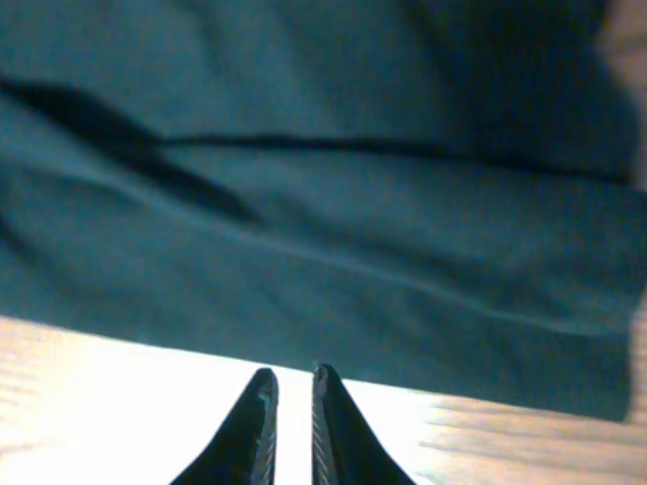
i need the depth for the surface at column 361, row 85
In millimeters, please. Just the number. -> 187
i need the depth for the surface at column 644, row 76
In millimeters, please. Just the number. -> 172
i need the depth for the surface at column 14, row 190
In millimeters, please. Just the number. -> 219
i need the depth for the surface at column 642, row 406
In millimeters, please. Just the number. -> 190
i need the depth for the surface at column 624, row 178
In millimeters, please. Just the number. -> 178
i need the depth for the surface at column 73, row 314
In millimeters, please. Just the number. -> 224
